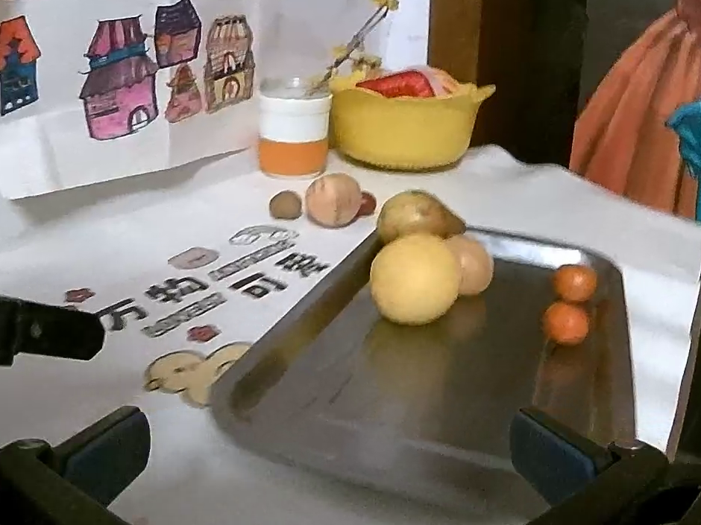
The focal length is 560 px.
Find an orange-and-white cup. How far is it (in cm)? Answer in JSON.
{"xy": [291, 148], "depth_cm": 60.3}
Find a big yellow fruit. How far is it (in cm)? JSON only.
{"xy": [416, 269], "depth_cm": 33.7}
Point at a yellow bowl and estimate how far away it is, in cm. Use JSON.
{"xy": [379, 132], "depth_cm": 61.6}
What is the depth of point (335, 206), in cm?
47.7
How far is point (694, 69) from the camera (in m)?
0.702
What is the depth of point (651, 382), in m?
0.297
